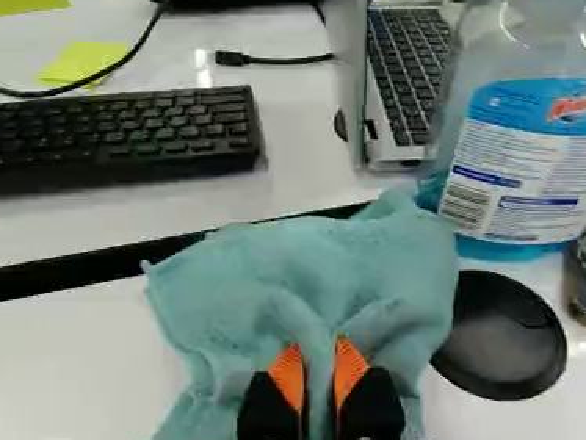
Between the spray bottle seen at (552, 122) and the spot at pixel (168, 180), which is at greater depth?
the spot at pixel (168, 180)

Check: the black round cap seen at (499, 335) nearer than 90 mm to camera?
no

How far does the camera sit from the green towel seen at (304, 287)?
17.1 cm

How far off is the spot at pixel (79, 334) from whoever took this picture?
23.1 cm

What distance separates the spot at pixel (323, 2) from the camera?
51.9 cm

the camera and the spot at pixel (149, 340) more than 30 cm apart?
no

